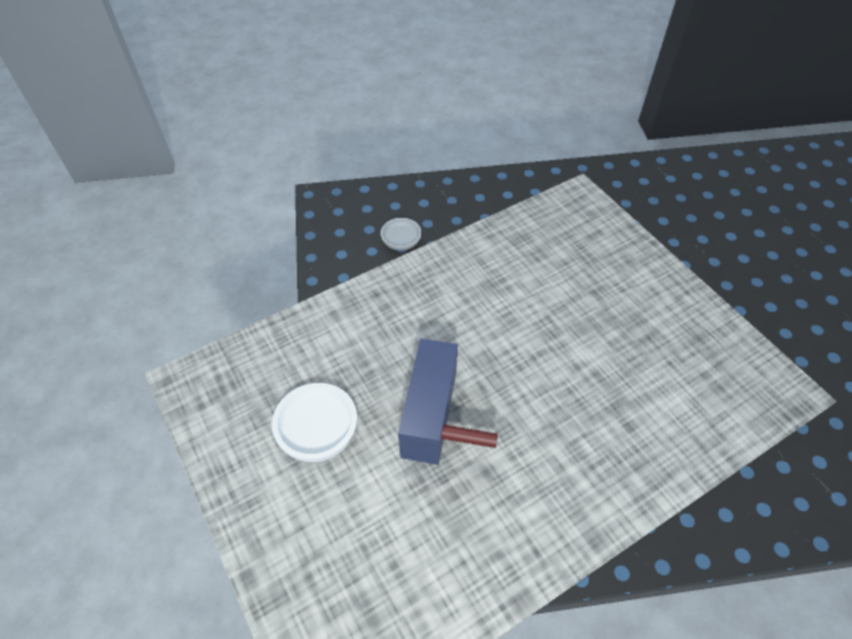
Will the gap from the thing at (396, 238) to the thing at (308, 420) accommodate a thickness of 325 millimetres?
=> no
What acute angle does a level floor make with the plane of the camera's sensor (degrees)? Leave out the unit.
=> 36
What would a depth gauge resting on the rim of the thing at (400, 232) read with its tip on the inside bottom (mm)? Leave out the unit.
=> 8
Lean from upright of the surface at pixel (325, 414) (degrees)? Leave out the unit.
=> 90
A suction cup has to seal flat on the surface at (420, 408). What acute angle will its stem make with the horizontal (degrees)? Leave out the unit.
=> 90
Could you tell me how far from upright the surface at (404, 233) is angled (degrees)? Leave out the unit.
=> 89
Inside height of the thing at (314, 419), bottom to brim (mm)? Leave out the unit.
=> 14
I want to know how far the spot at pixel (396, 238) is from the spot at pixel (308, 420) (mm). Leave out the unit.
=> 267
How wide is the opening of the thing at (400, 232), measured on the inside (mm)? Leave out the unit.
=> 45
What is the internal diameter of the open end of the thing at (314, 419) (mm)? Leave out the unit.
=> 75
